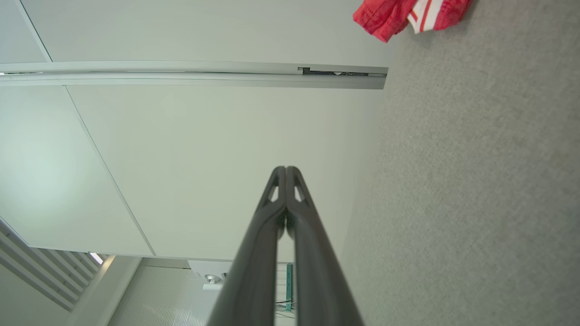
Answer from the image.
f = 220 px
Check whether the distance from the camera to the surface at x=53, y=241 is below 24 in. Reply YES or NO.
NO
What's the distance from my viewpoint to the surface at x=430, y=126 in inches? Answer in a sentence.
The surface at x=430, y=126 has a depth from the camera of 9 in.
Checking: how far is the surface at x=318, y=65 from my camera right now in inches? Answer in a sentence.
The camera is separated from the surface at x=318, y=65 by 25 in.
